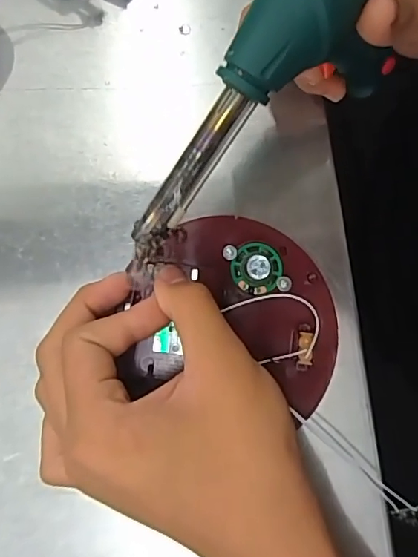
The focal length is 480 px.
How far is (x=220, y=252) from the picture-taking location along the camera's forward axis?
271mm

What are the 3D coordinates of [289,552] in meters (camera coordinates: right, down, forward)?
(0.029, 0.094, 0.198)

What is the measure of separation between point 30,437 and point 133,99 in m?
0.20

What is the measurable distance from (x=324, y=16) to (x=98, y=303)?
0.17 meters

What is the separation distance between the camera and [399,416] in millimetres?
417

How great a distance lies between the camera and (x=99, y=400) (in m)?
0.20

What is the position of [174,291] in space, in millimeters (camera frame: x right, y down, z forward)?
(-16, 3, 233)

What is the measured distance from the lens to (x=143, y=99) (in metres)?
0.28

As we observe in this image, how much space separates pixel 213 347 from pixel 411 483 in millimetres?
248

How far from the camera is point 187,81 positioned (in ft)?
0.93

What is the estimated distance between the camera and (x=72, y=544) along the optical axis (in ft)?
0.89

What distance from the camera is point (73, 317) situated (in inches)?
9.56

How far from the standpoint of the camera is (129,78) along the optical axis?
0.28m

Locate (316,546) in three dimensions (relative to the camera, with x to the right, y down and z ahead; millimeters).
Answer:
(39, 93, 199)

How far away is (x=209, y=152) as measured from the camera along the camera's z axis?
0.679 ft
